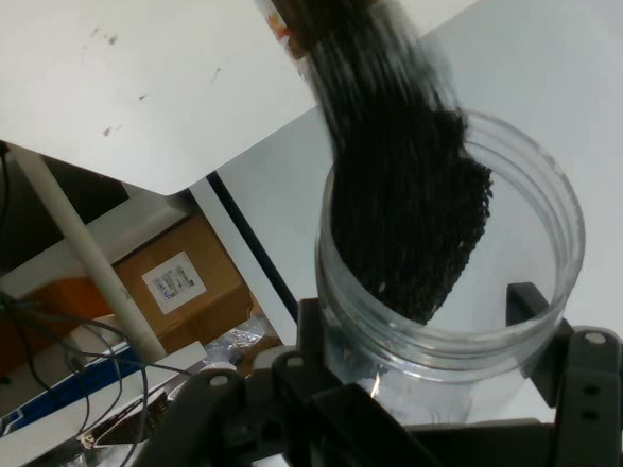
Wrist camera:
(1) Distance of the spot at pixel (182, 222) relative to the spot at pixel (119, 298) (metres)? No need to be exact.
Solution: 0.28 metres.
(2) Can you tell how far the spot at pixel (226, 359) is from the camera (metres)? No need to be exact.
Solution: 1.50 metres.
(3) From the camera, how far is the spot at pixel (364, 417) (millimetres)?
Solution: 109 millimetres.
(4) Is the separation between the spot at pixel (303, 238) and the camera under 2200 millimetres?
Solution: Yes.
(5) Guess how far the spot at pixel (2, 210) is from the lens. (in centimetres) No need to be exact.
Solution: 125 centimetres.
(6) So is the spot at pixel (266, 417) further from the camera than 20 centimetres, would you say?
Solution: No.
